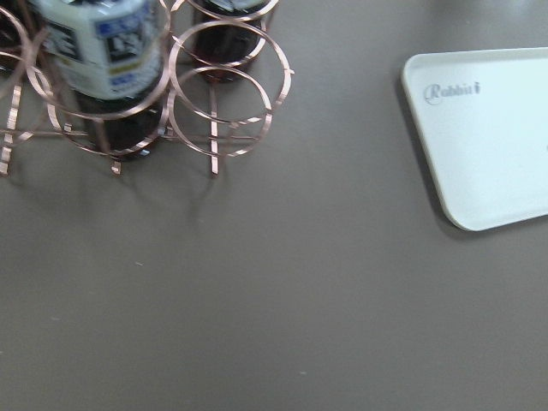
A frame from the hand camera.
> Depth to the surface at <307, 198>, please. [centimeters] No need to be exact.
40 cm
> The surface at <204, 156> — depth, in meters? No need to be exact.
0.39 m
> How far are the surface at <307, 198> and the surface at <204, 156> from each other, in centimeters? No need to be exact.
11 cm
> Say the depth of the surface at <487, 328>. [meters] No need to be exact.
0.41 m
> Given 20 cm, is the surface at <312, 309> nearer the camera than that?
no
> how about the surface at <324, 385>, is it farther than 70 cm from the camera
no
